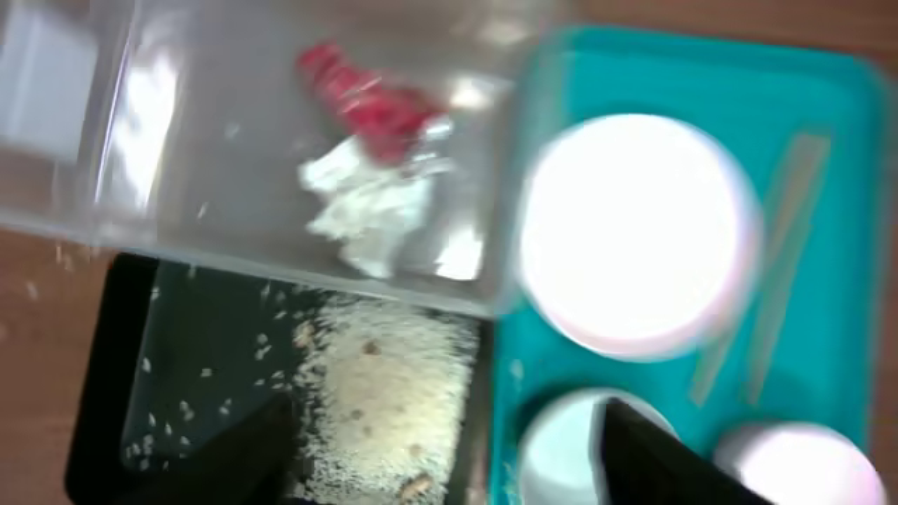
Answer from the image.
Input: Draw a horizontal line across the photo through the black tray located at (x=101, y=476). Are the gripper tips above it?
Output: yes
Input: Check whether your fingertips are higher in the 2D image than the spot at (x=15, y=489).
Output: yes
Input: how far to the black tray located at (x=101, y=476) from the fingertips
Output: 36 cm
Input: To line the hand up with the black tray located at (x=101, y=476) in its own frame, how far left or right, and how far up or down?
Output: 25 cm to the left / 21 cm down
